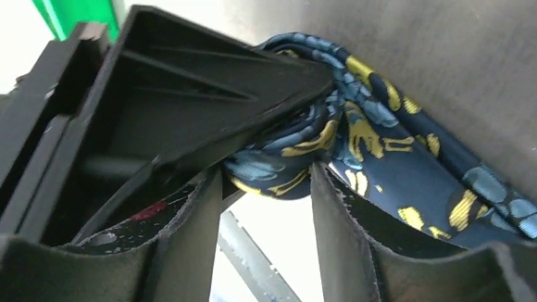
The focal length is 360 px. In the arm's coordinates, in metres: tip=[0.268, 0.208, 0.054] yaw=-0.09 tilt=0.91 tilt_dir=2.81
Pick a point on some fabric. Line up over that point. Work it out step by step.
Fabric: at (380, 142)
Where the gripper would land: (336, 129)
Offset right in the image ≈ 0.029 m
Offset up in the image ≈ 0.020 m (measured in the arm's xy plane; from this camera angle, the point appears below the landing spot)
Image right, in the arm's axes = (cos(yaw), sin(yaw)) = (cos(-0.09), sin(-0.09)) = (0.996, -0.090)
Image up, in the arm's axes = (-sin(yaw), cos(yaw)) = (0.090, 0.996)
Move = offset right × image right + offset up × image up = 0.029 × (0.996, -0.090) + 0.020 × (0.090, 0.996) = (0.031, 0.017) m
Target = tip + move = (0.268, 0.208) + (0.031, 0.017) = (0.299, 0.225) m
Length of the move = √(0.031² + 0.017²) = 0.035 m
Lined up already (within 0.02 m)? 0.035 ≥ 0.02, so no
